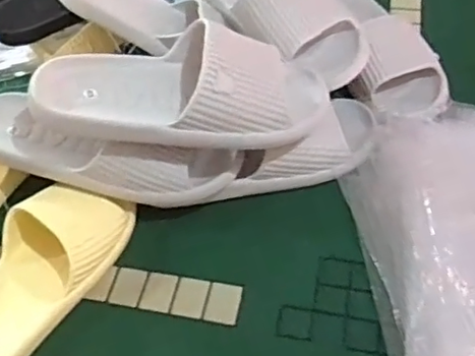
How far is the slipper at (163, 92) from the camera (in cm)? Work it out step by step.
Edge pixels: (30, 80), (328, 92)
Physical size across the line of sight ≈ 28.0 cm
Size in the image = √((328 − 30)² + (92 − 80)²) = 298 px
Focal length ≈ 620 px
Depth = focal length × physical size ÷ size in the image = 620 × 28.0 ÷ 298 = 58.3 cm
